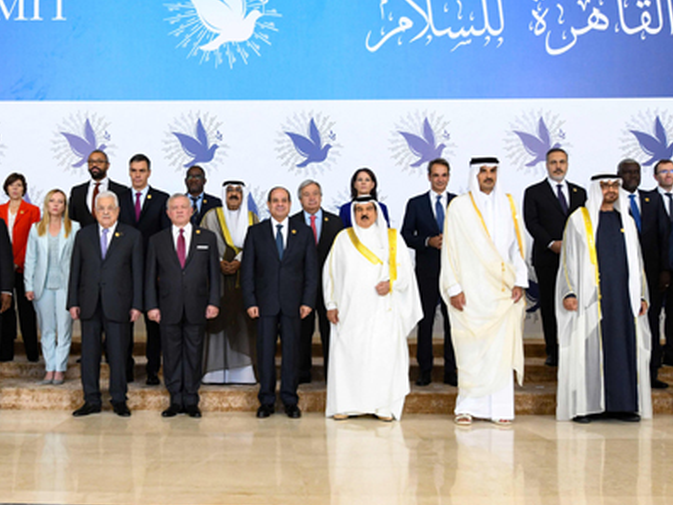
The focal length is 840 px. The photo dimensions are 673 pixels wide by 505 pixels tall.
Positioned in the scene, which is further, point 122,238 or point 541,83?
point 541,83

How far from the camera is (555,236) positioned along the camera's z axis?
583cm

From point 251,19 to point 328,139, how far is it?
4.12 ft

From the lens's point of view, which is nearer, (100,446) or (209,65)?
(100,446)

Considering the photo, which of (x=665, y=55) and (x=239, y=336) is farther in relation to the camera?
(x=665, y=55)

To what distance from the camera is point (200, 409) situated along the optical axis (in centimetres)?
520

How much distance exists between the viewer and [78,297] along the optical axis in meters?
5.04

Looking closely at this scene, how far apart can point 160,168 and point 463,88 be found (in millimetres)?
2740

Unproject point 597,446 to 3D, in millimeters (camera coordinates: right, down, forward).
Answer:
(1325, 989, 4324)

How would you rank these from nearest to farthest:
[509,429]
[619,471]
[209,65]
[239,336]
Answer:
[619,471], [509,429], [239,336], [209,65]

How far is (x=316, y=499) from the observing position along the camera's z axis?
3292 mm

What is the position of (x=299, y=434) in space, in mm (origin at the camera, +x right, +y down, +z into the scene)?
(-205, 995, 4551)

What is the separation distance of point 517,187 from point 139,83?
134 inches

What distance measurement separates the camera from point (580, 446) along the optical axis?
14.2ft

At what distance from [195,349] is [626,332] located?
8.37 ft

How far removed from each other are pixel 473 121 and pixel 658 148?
62.6 inches

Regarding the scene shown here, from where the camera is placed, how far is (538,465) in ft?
12.9

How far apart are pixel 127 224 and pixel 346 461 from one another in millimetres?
2491

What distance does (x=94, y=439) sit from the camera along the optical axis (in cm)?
432

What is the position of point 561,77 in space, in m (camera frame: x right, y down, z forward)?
(1.95, -1.52, 7.43)

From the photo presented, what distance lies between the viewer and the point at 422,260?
18.6ft

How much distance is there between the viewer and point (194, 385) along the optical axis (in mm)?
5054

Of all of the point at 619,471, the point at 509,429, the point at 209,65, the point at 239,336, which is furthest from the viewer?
the point at 209,65
